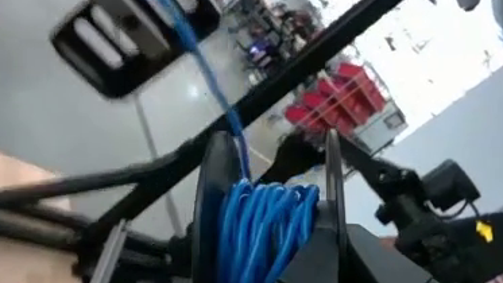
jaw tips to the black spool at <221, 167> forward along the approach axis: 2.1 centimetres
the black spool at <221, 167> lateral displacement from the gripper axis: 3.1 centimetres to the left
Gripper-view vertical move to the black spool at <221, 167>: up
